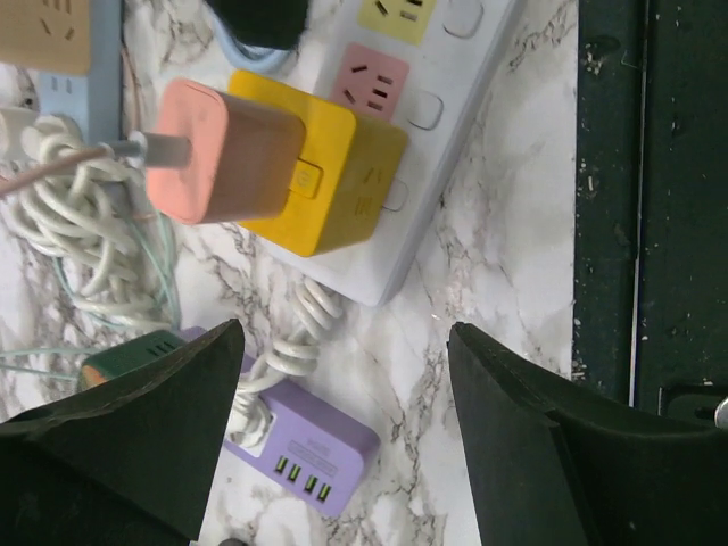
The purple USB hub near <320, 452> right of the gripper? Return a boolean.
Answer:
False
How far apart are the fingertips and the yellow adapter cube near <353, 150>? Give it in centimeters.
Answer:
Roughly 6.8 centimeters.
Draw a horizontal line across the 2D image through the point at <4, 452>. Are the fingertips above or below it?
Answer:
Above.
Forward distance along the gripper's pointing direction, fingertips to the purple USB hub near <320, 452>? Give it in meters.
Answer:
Roughly 0.010 meters.
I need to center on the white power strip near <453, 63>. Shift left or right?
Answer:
Right.
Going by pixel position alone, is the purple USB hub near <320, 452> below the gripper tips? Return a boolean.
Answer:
True.
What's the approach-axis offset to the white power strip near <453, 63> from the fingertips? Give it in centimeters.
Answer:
Roughly 12.1 centimeters.
